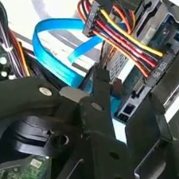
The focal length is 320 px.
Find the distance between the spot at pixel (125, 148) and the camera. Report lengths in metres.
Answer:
around 0.098 m
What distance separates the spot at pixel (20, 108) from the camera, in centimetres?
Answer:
around 10.0 cm
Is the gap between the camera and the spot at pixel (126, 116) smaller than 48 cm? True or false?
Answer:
true
